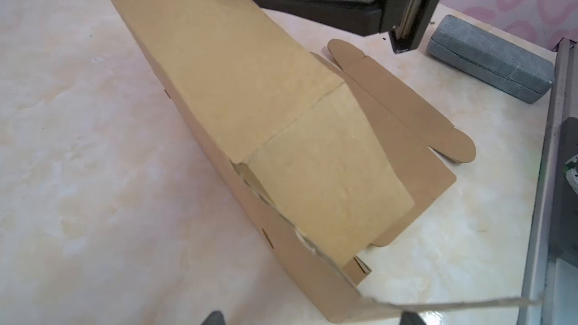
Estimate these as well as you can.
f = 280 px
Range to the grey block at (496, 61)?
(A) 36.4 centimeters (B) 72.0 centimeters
(A) 36.4 centimeters
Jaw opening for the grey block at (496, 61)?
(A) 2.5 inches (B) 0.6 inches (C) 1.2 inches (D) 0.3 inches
(A) 2.5 inches
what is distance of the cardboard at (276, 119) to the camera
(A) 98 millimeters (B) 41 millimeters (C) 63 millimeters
(A) 98 millimeters
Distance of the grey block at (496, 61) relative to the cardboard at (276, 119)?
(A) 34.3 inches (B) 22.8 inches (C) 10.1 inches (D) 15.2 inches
(D) 15.2 inches
